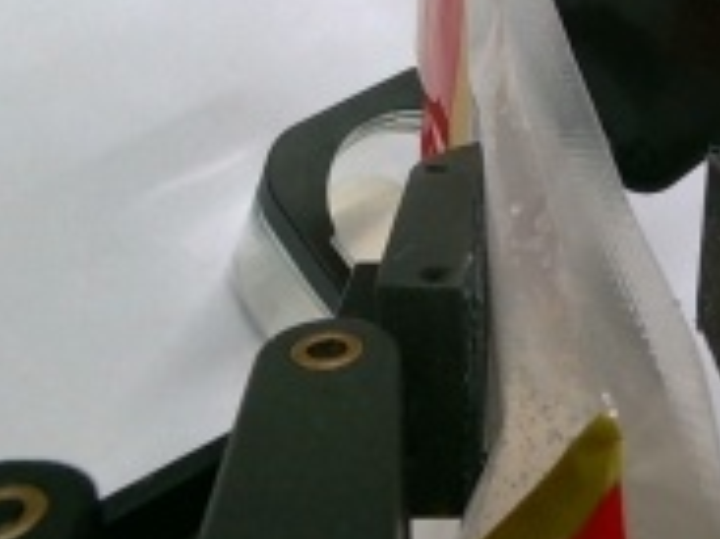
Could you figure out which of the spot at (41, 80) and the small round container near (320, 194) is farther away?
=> The spot at (41, 80).
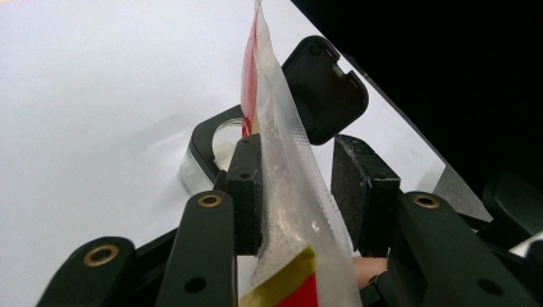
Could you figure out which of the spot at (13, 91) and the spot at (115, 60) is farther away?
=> The spot at (115, 60).
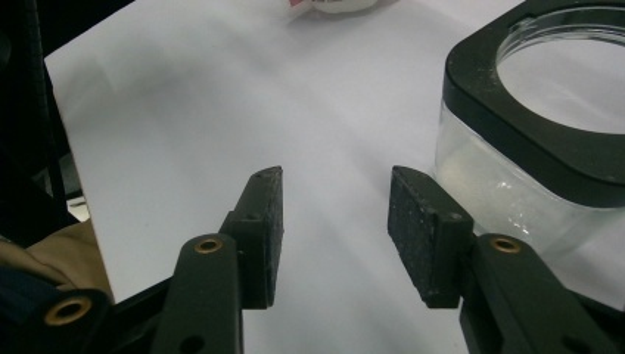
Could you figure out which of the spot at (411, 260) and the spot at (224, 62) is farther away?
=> The spot at (224, 62).
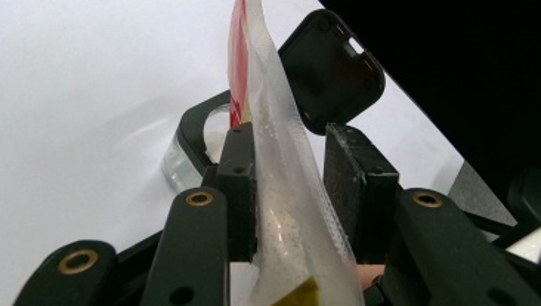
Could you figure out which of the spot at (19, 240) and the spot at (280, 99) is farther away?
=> The spot at (19, 240).
